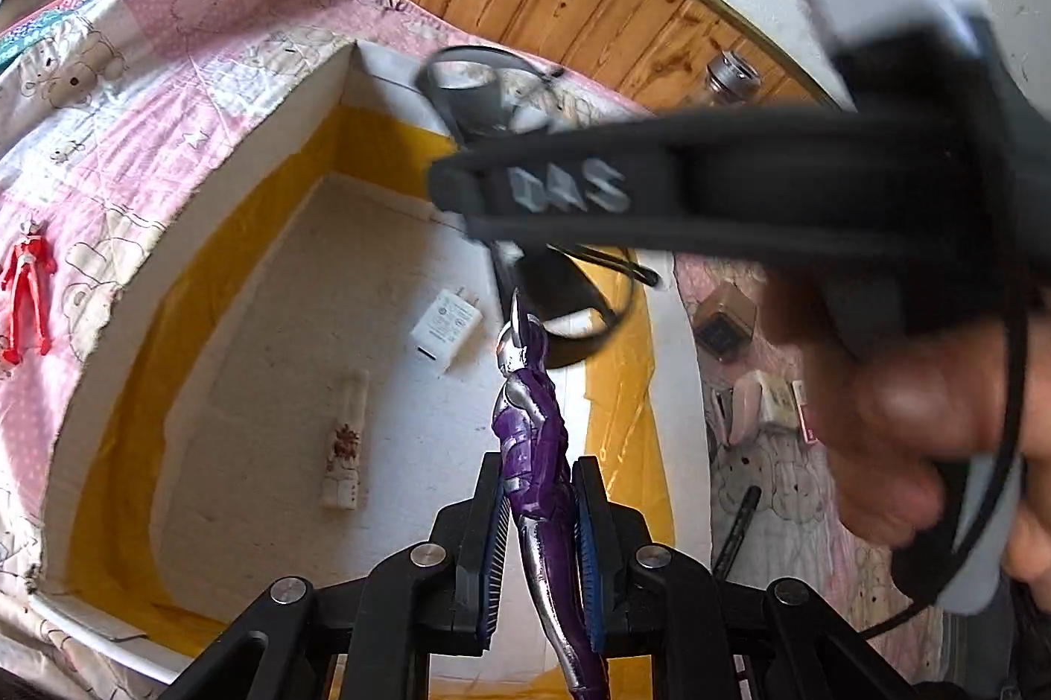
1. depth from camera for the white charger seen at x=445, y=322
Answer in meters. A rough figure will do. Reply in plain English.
The estimated depth of the white charger seen at x=445, y=322 from the camera is 0.27 meters.
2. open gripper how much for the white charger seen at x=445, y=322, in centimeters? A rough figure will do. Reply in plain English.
Side to side, the width of the white charger seen at x=445, y=322 is about 3 centimeters.
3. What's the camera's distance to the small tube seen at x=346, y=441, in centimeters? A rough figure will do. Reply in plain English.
The small tube seen at x=346, y=441 sits 23 centimeters from the camera.
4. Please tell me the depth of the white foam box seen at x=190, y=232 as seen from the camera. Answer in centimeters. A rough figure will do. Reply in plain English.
The z-distance from the camera to the white foam box seen at x=190, y=232 is 13 centimeters.
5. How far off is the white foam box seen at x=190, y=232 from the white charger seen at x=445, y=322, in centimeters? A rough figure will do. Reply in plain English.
From the white charger seen at x=445, y=322 to the white foam box seen at x=190, y=232 it is 16 centimeters.
